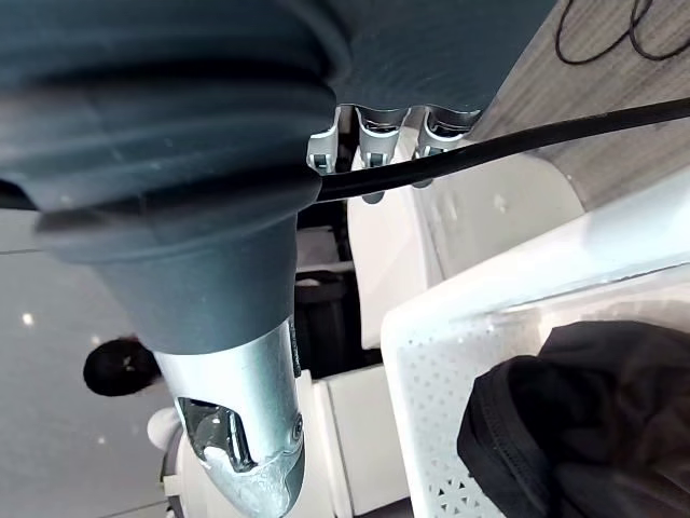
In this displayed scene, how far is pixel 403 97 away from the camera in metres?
0.08

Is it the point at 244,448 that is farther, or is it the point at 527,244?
the point at 527,244

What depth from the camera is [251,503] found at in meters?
0.08

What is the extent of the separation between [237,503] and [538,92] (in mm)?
953

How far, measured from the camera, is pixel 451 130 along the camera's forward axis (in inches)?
4.85

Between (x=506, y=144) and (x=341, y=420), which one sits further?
(x=341, y=420)

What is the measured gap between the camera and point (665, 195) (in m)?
0.08

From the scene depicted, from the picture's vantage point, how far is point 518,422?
15.8cm

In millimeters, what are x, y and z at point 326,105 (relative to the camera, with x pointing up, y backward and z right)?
(27, -53, -2)

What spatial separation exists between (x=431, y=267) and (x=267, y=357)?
50.8cm

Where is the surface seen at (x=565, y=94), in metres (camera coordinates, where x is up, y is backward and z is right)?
(0.373, -0.689, 0.485)

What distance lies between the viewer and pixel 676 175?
0.270 feet

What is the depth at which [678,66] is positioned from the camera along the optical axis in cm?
49.7

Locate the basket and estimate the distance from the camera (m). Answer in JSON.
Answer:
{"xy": [453, 355], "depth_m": 0.254}

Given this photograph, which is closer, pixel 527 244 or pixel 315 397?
pixel 527 244

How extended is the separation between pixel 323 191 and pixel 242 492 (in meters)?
0.08

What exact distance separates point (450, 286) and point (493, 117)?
0.91 m

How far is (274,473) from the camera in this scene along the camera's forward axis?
0.07 meters
